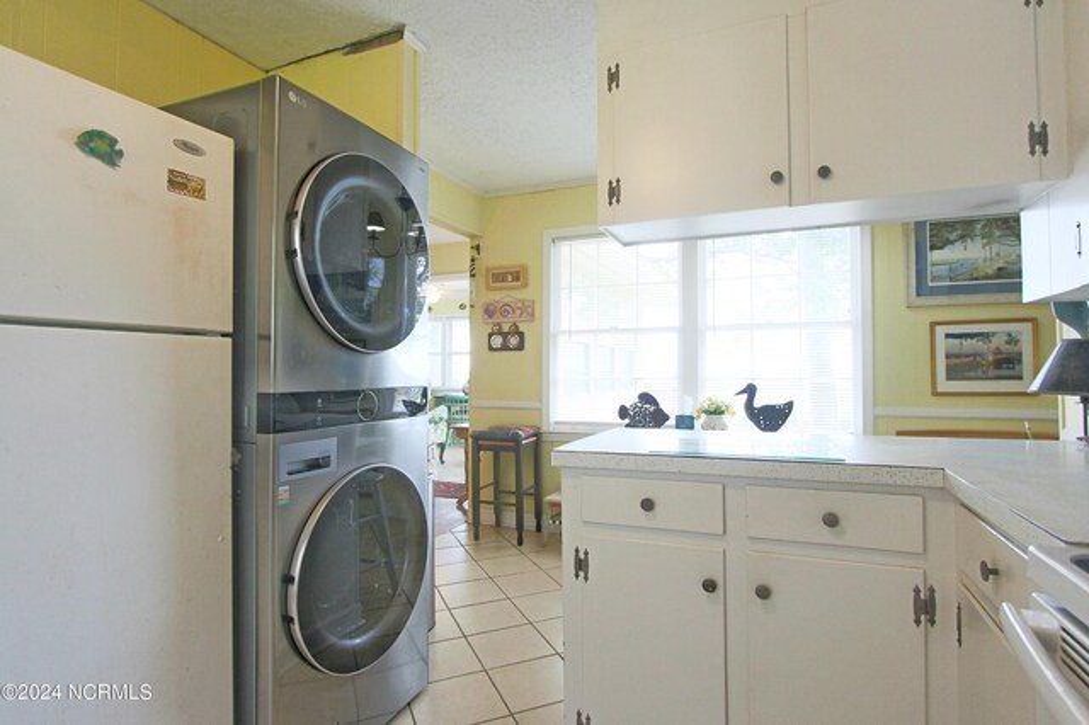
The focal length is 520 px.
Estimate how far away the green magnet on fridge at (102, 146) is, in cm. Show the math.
Endpoints: (77, 135), (123, 158)
Actual size ~ 10.6 cm
Apparent size = sqrt((123 - 77)**2 + (158 - 135)**2) = 51 px
Depth = focal length * actual size / apparent size = 520 * 10.6 / 51 = 108.1 cm
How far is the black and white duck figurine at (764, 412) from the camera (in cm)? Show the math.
Endpoints: (734, 394), (789, 418)
Actual size ~ 31.3 cm
Apparent size = sqrt((789 - 734)**2 + (418 - 394)**2) = 60 px
Depth = focal length * actual size / apparent size = 520 * 31.3 / 60 = 271.3 cm
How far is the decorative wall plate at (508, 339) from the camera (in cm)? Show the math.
Endpoints: (486, 337), (525, 337)
Actual size ~ 31.9 cm
Apparent size = 525 - 486 = 39 px
Depth = focal length * actual size / apparent size = 520 * 31.9 / 39 = 425.3 cm
